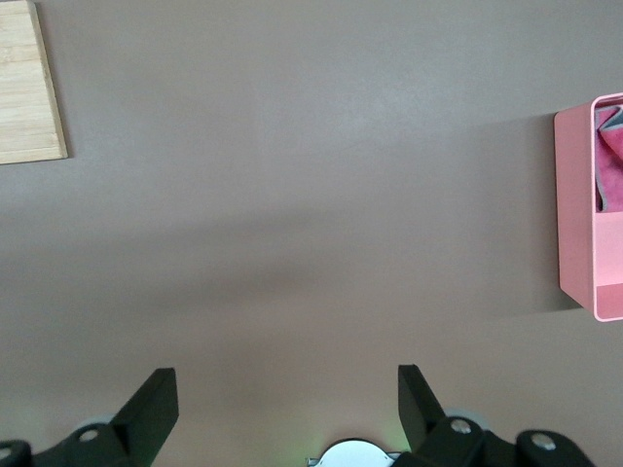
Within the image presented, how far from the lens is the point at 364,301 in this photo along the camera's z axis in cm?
67.3

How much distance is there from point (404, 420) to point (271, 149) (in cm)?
54.3

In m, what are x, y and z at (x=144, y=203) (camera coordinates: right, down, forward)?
(-0.295, -0.055, 0.655)

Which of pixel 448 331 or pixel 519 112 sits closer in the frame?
pixel 519 112

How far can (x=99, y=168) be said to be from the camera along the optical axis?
64.5 cm

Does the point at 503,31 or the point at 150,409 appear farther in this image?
the point at 503,31

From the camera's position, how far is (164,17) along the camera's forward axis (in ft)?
1.947

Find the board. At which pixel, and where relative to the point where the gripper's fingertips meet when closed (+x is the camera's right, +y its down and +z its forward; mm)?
(29, 88), offset (-452, -299, 444)

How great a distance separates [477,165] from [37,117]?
2.399 feet

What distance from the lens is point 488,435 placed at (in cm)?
10.4

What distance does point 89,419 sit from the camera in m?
0.745

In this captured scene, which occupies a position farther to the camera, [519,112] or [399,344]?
[399,344]

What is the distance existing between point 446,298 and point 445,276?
40mm

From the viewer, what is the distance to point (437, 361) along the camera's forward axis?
690 millimetres

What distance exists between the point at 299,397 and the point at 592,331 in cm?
54.5

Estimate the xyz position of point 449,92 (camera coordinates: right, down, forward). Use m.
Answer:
(0.216, -0.227, 0.598)

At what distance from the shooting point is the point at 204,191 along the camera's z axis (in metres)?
0.646

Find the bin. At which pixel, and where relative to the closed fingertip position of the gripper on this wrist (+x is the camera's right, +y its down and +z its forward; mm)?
(575,214), offset (415, -92, 412)

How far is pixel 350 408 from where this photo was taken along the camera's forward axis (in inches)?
28.21
